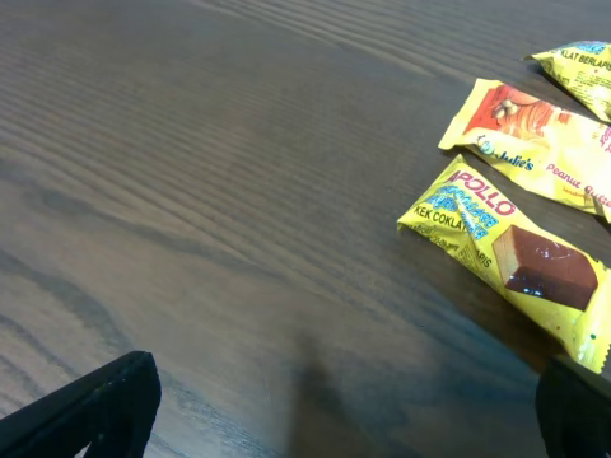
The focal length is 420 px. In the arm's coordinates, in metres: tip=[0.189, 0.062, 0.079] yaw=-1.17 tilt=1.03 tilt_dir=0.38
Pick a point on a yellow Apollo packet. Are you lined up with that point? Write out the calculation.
Yellow Apollo packet: at (550, 279)
Spot straight below the gripper: (335, 427)
Gap right in the picture ≈ 0.094 m
Gap up in the picture ≈ 0.058 m
Picture right, in the arm's axes = (cos(yaw), sin(yaw)) = (cos(-1.17), sin(-1.17)) = (0.390, -0.921)
Picture up, in the arm's axes = (-sin(yaw), cos(yaw)) = (0.921, 0.390)
Move = gap right × picture right + gap up × picture up = 0.094 × (0.390, -0.921) + 0.058 × (0.921, 0.390) = (0.090, -0.064) m
Target = tip + move = (0.189, 0.062) + (0.090, -0.064) = (0.279, -0.002) m
Distance to move = √(0.090² + (-0.064)²) = 0.110 m
Lined up (within 0.02 m)? 0.110 ≥ 0.02, so no
